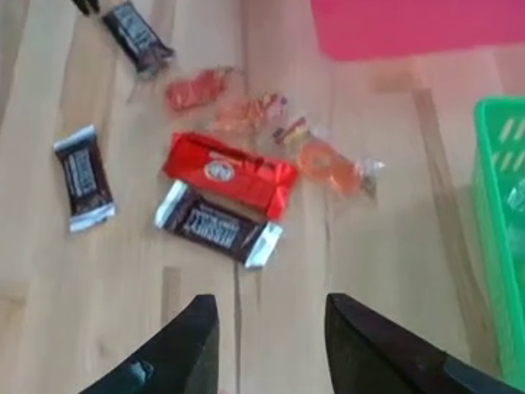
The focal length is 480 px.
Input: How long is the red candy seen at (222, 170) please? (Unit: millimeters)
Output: Around 83 millimeters
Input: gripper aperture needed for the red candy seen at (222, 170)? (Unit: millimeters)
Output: Around 29 millimeters
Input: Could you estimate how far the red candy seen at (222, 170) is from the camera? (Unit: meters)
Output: Around 0.293 meters
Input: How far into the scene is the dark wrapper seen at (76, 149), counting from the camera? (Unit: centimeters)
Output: Around 33.0 centimeters
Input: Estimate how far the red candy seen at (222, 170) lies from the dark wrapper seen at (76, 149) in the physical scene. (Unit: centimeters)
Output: Around 11.1 centimeters
